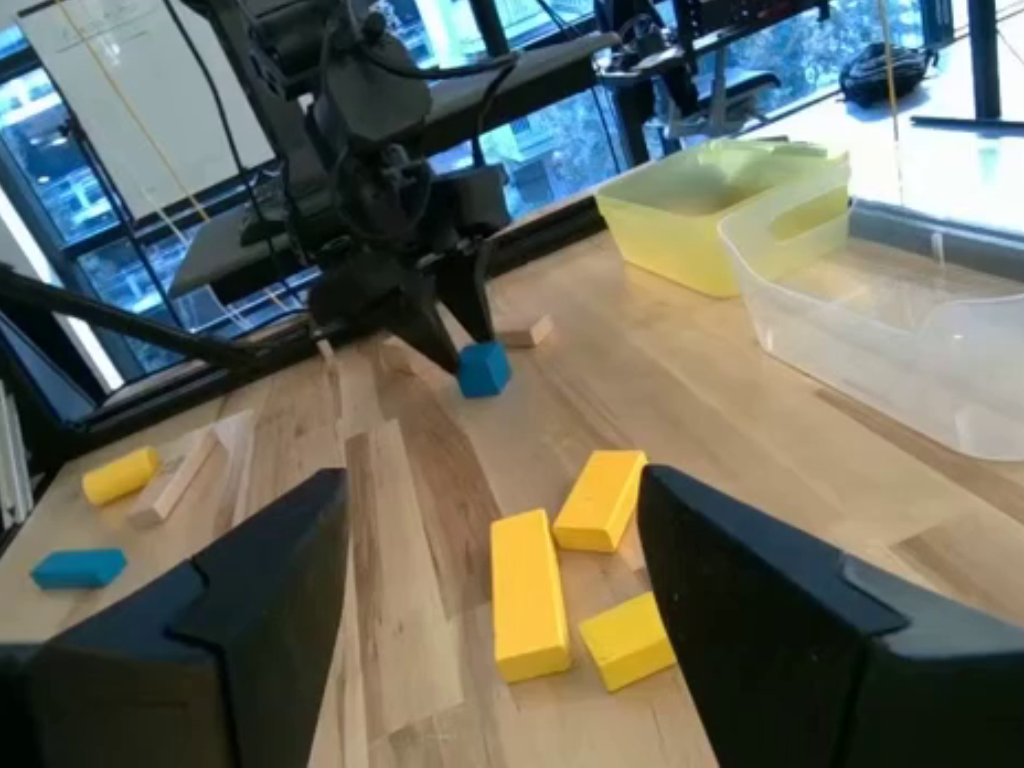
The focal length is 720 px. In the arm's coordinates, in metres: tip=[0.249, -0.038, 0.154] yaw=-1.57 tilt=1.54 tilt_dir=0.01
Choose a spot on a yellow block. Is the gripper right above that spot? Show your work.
Yellow block: pixel (532, 623)
Going straight down, the gripper lands: below the image
Gap right in the image ~ -0.026 m
Gap up in the image ~ 0.142 m
Image right, in the arm's axes = (cos(yaw), sin(yaw)) = (cos(-1.57), sin(-1.57)) = (0.001, -1.000)
Image up, in the arm's axes = (-sin(yaw), cos(yaw)) = (1.000, 0.001)
Move = gap right * image right + gap up * image up = -0.026 * (0.001, -1.000) + 0.142 * (1.000, 0.001) = (0.142, 0.026) m
Target = tip + move = (0.249, -0.038) + (0.142, 0.026) = (0.391, -0.012) m
Distance to move = sqrt(0.142**2 + 0.026**2) = 0.144 m
Lined up (within 0.02 m)? 0.144 >= 0.02, so no
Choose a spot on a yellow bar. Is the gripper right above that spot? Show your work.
Yellow bar: pixel (625, 634)
Going straight down, the gripper lands: below the image
Gap right in the image ~ 0.009 m
Gap up in the image ~ 0.118 m
Image right, in the arm's axes = (cos(yaw), sin(yaw)) = (cos(-1.57), sin(-1.57)) = (0.001, -1.000)
Image up, in the arm's axes = (-sin(yaw), cos(yaw)) = (1.000, 0.001)
Move = gap right * image right + gap up * image up = 0.009 * (0.001, -1.000) + 0.118 * (1.000, 0.001) = (0.118, -0.009) m
Target = tip + move = (0.249, -0.038) + (0.118, -0.009) = (0.367, -0.047) m
Distance to move = sqrt(0.118**2 + (-0.009)**2) = 0.118 m
Lined up (within 0.02 m)? 0.118 >= 0.02, so no
